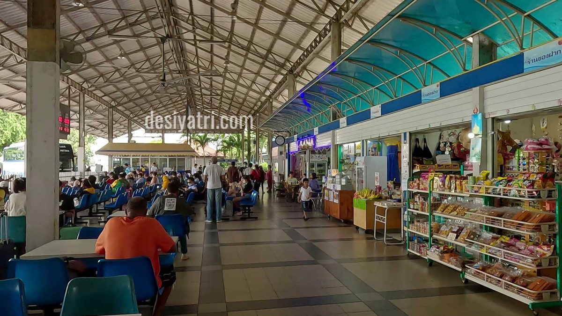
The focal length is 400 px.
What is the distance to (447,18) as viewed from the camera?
5.04 meters

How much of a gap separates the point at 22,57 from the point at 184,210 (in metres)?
12.1

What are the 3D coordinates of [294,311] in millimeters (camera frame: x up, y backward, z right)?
(-1454, -3771, 126)

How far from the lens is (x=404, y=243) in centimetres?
673

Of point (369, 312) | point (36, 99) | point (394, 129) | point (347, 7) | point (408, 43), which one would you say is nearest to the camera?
point (369, 312)

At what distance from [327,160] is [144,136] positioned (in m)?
27.5

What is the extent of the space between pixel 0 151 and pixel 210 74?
2555 cm

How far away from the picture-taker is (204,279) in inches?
188

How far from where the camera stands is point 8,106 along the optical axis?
69.3 feet

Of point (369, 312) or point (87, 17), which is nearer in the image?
point (369, 312)

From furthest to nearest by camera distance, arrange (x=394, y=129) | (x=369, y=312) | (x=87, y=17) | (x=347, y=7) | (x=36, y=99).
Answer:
(x=87, y=17), (x=347, y=7), (x=394, y=129), (x=36, y=99), (x=369, y=312)

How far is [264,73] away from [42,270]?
1549 centimetres

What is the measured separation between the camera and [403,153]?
733cm

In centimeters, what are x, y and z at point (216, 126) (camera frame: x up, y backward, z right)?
(280, -3550, -574)

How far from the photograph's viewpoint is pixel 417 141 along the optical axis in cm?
745

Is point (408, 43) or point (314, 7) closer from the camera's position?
point (408, 43)

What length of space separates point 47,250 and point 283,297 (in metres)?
2.27

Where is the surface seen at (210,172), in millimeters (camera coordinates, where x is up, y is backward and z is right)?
(-319, -9047, -1590)

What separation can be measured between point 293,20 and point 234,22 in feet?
9.87

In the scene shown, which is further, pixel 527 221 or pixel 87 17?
pixel 87 17

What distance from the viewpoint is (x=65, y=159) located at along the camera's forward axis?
58.3ft

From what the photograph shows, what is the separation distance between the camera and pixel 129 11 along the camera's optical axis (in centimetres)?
1442

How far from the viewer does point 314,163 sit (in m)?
14.6
